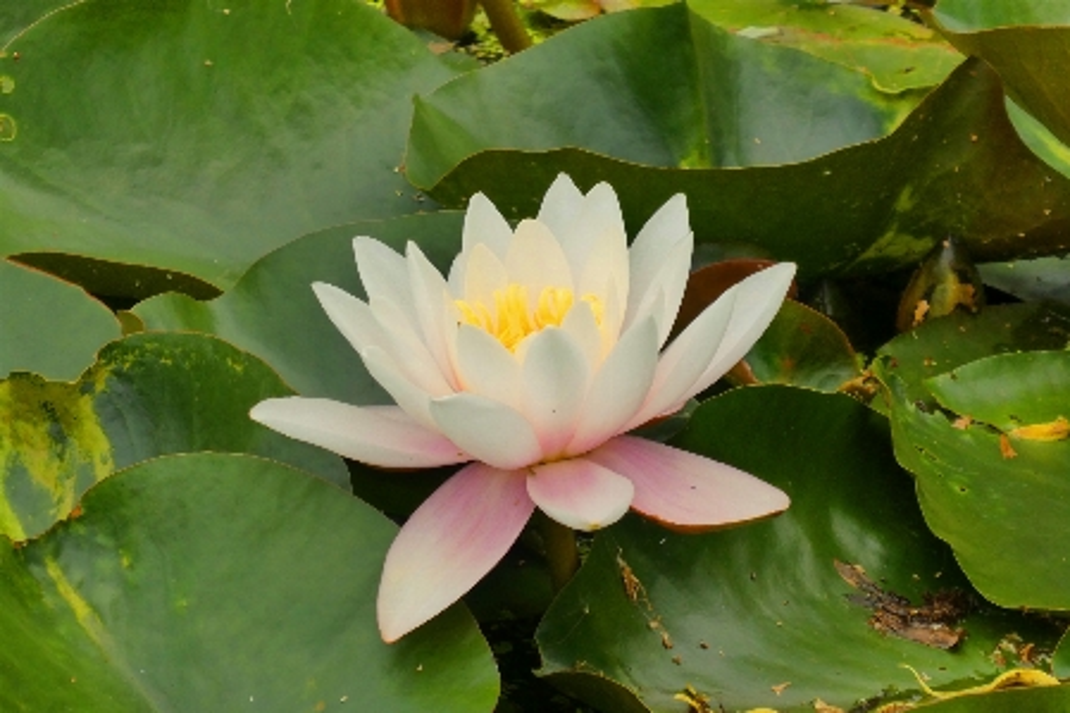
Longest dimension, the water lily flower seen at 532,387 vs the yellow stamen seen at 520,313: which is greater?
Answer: Comparing the water lily flower seen at 532,387 and the yellow stamen seen at 520,313, the one that measures more along its longest axis is the water lily flower.
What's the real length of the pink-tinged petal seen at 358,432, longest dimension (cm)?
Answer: At its longest, the pink-tinged petal seen at 358,432 measures roughly 5.3 centimetres.
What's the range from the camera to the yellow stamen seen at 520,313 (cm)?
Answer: Measured from the camera, the yellow stamen seen at 520,313 is 46.0 centimetres away.
